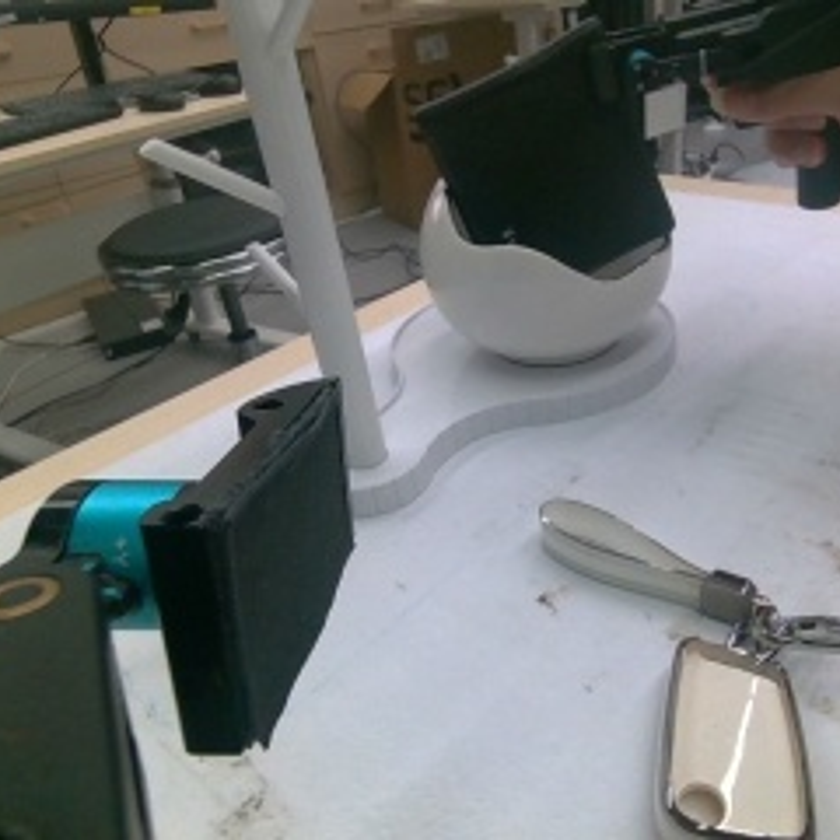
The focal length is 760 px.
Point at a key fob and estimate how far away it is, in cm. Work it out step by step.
Pixel: (733, 764)
Opposite edges: (663, 738), (799, 738)
Size in pixels = 799 - 663 = 136 px
Actual size ≈ 3.9 cm
Distance from the camera = focal length × actual size / size in pixels = 760 × 3.9 / 136 = 21.8 cm
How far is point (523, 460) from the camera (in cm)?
36.5
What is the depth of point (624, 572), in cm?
28.1
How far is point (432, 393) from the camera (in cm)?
39.8
